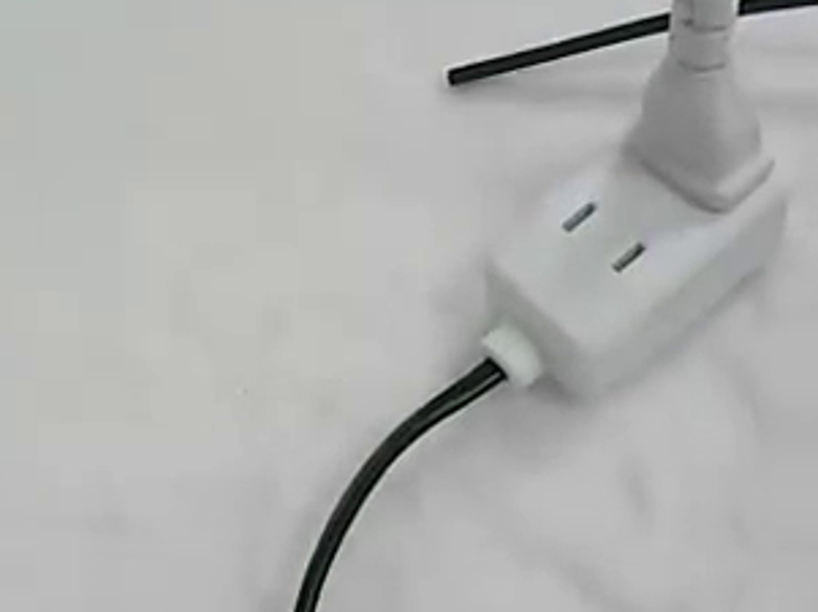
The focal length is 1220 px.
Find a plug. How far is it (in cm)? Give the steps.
Position in the image: (629, 254)
Edge pixels: (594, 164), (754, 271)
Apparent size = sqrt((754 - 594)^2 + (271 - 164)^2) = 192 px
Actual size: about 3.3 cm
Depth = focal length * actual size / apparent size = 1220 * 3.3 / 192 = 21.0 cm
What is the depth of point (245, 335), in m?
0.232
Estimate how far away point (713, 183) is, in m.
0.201
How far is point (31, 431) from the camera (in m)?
0.236
